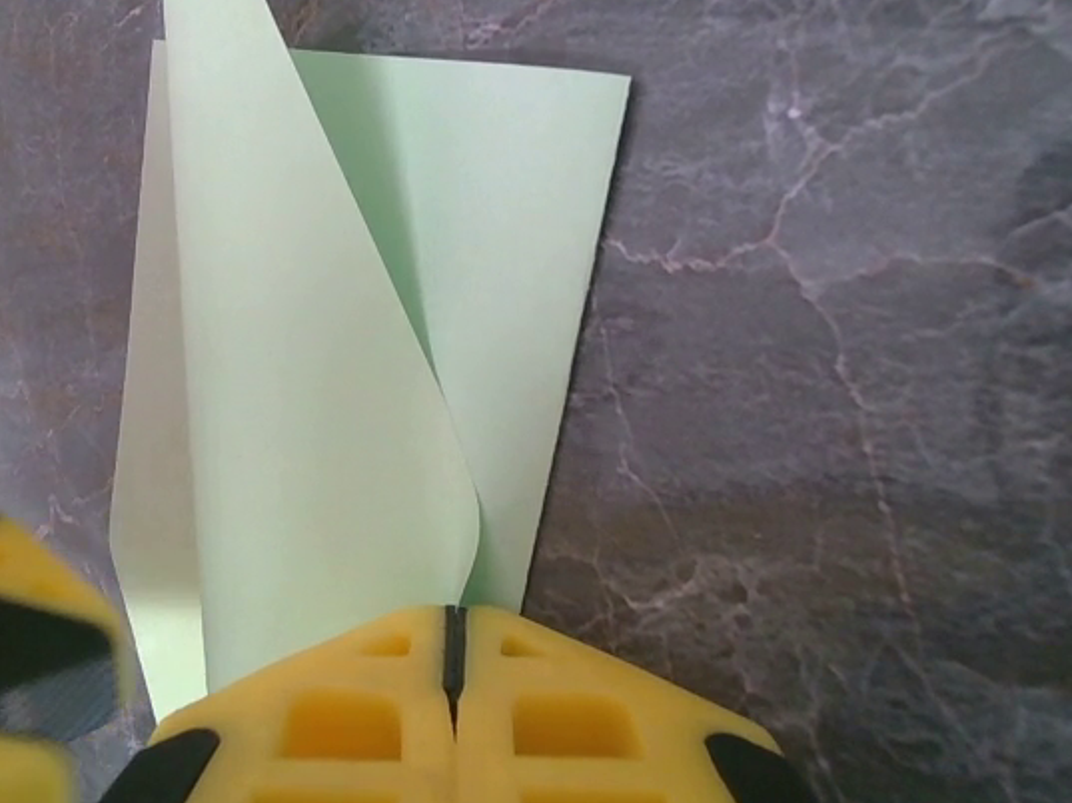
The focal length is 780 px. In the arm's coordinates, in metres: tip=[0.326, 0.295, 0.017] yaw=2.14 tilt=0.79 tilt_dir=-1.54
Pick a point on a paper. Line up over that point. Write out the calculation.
Paper: pixel (316, 318)
Going straight down, the gripper lands at: (478, 638)
Error right in the picture: about -0.020 m
Error up in the picture: about 0.039 m
Picture right, in the arm's axes = (cos(yaw), sin(yaw)) = (cos(2.14), sin(2.14)) = (-0.539, 0.842)
Picture up, in the arm's axes = (-sin(yaw), cos(yaw)) = (-0.842, -0.539)
Move = error right * picture right + error up * picture up = -0.020 * (-0.539, 0.842) + 0.039 * (-0.842, -0.539) = (-0.022, -0.038) m
Target = tip + move = (0.326, 0.295) + (-0.022, -0.038) = (0.304, 0.257) m
Distance to move = sqrt((-0.022)^2 + (-0.038)^2) = 0.044 m
Lined up already (within 0.02 m)? 0.044 >= 0.02, so no
